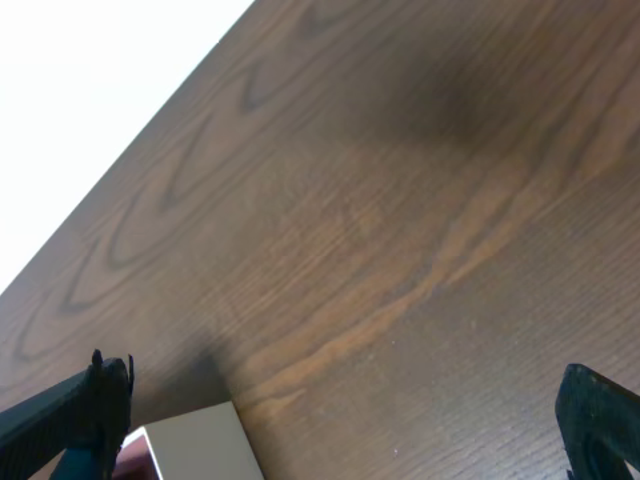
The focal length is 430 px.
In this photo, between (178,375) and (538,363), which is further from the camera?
(178,375)

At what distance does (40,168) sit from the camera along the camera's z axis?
1.573 feet

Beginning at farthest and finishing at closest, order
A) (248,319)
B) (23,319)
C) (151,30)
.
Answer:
(23,319), (151,30), (248,319)

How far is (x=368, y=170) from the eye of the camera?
34.7 cm

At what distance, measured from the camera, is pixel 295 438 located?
34.7 cm

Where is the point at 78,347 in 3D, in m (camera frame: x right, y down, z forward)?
(-0.277, 0.123, 0.508)

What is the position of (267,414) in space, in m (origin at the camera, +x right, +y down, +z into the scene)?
(-0.043, 0.145, 0.364)

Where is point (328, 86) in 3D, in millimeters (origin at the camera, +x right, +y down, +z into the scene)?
(8, -135, 380)

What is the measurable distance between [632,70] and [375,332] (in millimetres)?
244

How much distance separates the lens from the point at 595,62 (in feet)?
0.888

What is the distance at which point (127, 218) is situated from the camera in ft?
1.626

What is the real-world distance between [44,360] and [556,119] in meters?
0.600

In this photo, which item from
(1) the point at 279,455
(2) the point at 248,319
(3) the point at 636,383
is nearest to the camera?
(3) the point at 636,383

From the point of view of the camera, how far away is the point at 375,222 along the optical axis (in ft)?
1.106

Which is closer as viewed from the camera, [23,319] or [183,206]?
[183,206]

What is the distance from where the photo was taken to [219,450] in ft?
1.112

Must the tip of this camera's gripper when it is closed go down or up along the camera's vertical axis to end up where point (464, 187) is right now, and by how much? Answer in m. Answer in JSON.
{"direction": "up", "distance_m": 0.072}

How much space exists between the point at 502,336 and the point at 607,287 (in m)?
0.070

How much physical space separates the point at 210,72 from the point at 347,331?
12.16 inches

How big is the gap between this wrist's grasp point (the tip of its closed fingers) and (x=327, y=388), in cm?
25.7

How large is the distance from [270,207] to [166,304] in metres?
0.154

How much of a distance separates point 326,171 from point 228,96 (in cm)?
14.9

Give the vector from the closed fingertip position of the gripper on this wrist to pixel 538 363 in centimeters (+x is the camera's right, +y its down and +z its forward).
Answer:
(13.3, 4.3, 17.0)

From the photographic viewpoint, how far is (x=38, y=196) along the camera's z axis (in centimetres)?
50.8

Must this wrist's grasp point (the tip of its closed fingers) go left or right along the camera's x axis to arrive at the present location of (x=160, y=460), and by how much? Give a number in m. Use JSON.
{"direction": "left", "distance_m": 0.112}

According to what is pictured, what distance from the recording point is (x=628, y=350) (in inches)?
9.50
